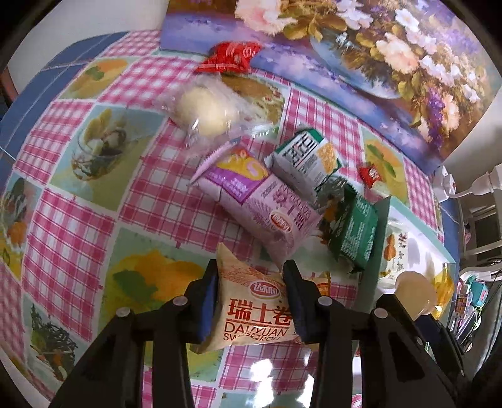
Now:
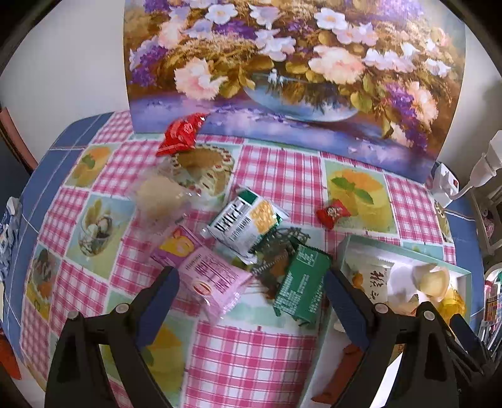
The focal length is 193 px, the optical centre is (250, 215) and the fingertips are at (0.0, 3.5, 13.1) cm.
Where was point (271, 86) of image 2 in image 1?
[336, 46]
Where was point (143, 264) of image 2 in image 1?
[174, 190]
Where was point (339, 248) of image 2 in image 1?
[378, 206]
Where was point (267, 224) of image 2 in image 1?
[332, 167]
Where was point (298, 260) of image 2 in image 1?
[356, 207]
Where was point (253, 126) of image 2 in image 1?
[305, 73]
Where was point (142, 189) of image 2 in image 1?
[185, 97]
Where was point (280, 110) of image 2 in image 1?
[336, 68]
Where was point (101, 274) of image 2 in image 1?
[104, 204]
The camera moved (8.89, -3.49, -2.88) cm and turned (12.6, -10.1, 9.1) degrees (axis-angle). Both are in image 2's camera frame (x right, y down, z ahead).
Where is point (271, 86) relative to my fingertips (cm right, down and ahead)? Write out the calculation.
Match in image 1: (336, 46)
Lens distortion: too large to triangulate
Depth by eye ≈ 22.9 cm
Right of the camera ≈ 3.0 cm
Down from the camera ≈ -18.4 cm
From the fingertips = (right, down, depth) - fingertips = (3.0, -18.4, 22.9) - (0.0, 3.5, 13.1) = (3.0, -21.9, 9.8) cm
Is that point where the fingertips would close? no
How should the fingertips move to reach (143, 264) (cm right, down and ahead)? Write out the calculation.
Match in image 1: (174, 190)
Lens distortion: too large to triangulate
Depth by eye ≈ 19.8 cm
Right of the camera ≈ -12.6 cm
Down from the camera ≈ 5.8 cm
From the fingertips = (right, down, depth) - fingertips = (-12.6, 5.8, 19.8) - (0.0, 3.5, 13.1) = (-12.6, 2.3, 6.7) cm
Is that point where the fingertips would close? no
